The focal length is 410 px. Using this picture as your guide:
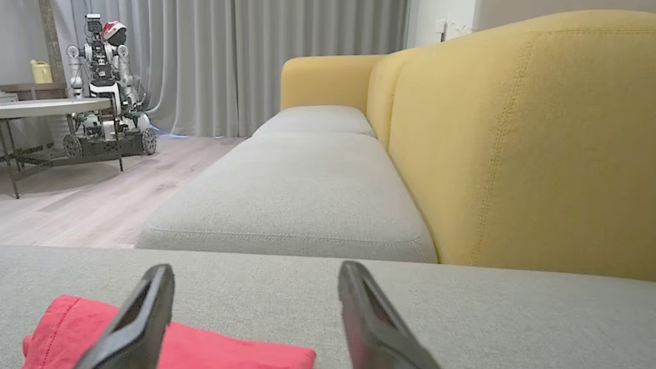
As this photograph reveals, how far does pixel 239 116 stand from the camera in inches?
148.77

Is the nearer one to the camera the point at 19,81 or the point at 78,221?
the point at 78,221

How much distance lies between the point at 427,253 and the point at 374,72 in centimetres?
193.2

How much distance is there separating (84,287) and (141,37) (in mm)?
3775

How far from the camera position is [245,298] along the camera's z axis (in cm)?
41.7

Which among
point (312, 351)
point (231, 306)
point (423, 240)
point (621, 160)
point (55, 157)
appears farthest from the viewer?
point (55, 157)

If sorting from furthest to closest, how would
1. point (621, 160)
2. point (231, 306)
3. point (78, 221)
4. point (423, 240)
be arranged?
point (78, 221) → point (423, 240) → point (621, 160) → point (231, 306)

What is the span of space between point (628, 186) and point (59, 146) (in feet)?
11.19

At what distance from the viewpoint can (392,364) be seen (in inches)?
2.97

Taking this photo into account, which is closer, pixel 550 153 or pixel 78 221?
pixel 550 153

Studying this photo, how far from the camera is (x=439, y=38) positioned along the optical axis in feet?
7.68

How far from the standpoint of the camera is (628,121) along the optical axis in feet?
1.90

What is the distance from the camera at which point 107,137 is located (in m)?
2.75

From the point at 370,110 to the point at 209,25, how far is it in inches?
80.49

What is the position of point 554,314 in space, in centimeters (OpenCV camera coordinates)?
(21.0, 12.4, 42.7)

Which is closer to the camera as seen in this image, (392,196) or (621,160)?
(621,160)

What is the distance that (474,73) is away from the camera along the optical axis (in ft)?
2.30

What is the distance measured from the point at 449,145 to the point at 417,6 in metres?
2.54

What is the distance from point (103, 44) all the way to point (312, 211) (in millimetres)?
2599

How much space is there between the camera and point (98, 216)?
1.67 metres

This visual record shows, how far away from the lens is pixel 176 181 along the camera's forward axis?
7.343ft

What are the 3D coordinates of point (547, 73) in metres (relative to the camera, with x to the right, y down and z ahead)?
(0.269, -0.137, 0.580)

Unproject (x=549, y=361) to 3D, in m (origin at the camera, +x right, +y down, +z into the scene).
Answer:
(0.172, 0.141, 0.354)
